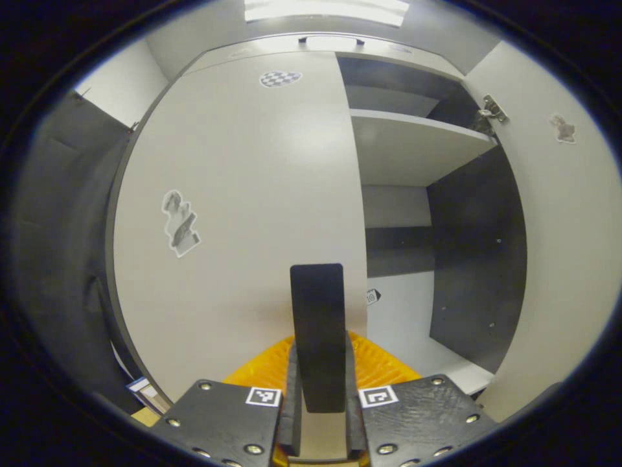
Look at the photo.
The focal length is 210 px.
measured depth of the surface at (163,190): 0.161 metres
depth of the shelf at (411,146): 0.261 metres
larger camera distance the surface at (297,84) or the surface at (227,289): The surface at (297,84)
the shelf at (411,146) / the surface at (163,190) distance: 0.327 metres
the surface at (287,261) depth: 0.152 metres
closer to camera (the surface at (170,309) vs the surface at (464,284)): The surface at (170,309)
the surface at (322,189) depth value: 0.160 metres
